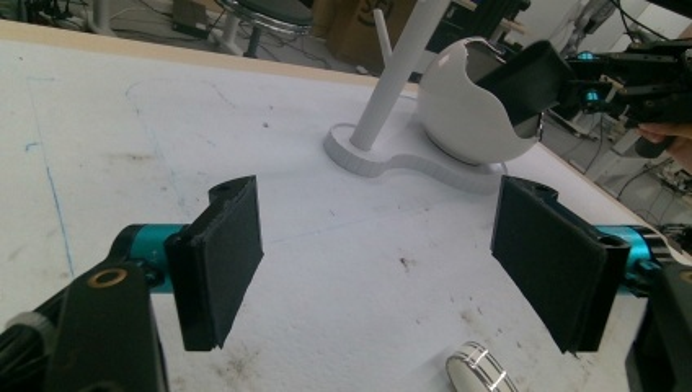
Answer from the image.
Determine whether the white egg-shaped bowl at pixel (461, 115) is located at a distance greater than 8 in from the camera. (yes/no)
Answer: Yes.
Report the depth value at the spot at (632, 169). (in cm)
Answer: 258.2 cm.
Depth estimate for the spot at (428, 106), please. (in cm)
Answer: 35.1 cm.
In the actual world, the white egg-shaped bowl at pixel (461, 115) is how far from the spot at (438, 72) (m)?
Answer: 0.048 m.
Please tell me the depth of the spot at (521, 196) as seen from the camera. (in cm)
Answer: 9.4 cm.
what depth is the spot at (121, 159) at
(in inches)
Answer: 7.9 in.
